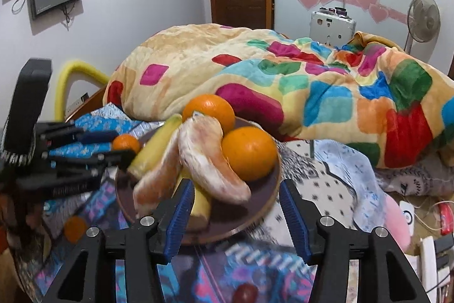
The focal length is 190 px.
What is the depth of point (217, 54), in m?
0.57
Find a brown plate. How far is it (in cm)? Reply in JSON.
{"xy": [228, 219], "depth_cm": 16.7}
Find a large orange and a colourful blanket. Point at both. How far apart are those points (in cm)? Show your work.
Large orange: at (250, 151), depth: about 18.2 cm
Colourful blanket: at (367, 96), depth: about 40.7 cm
Difference in the image plane: about 34.4 cm
Depth difference = 40.7 - 18.2 = 22.5 cm
Total distance = sqrt(difference in the image plane^2 + depth difference^2) = sqrt(34.4^2 + 22.5^2) = 41.1 cm
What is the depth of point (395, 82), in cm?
40.2
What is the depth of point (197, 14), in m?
2.19
